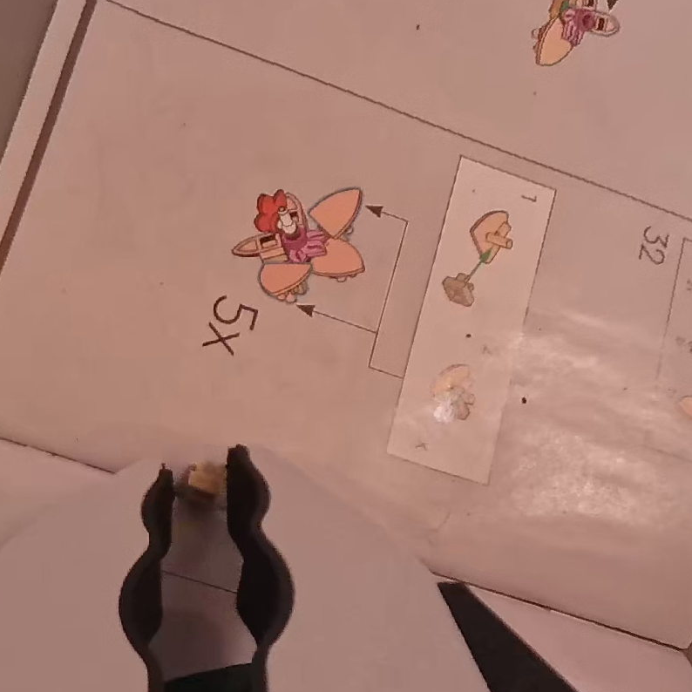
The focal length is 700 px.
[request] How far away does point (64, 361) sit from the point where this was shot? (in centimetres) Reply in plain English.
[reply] Along the camera's viewing axis, point (64, 361) is 14.3 cm out.
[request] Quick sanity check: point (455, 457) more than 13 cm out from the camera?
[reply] Yes
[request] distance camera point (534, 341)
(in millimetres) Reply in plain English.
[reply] The distance from the camera to point (534, 341) is 178 mm.
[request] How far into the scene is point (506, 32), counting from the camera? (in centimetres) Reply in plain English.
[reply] From the lens, point (506, 32) is about 20.4 cm away.
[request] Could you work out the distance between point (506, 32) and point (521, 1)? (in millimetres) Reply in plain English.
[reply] A string stretched from point (506, 32) to point (521, 1) would measure 10 mm.
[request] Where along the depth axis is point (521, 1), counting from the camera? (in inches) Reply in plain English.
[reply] The z-distance from the camera to point (521, 1) is 8.2 in.
